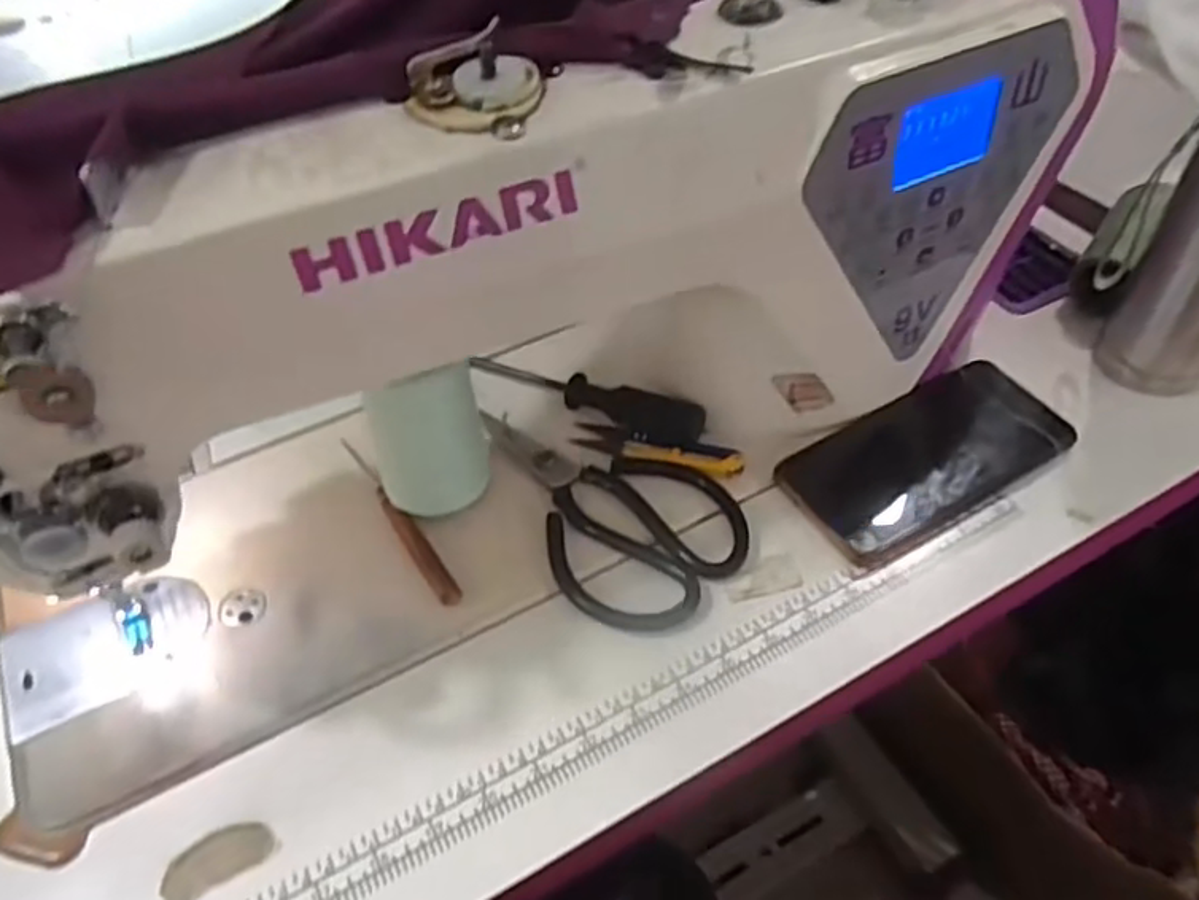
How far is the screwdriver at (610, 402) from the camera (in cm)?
52.5
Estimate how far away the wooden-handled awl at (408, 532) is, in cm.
48.3
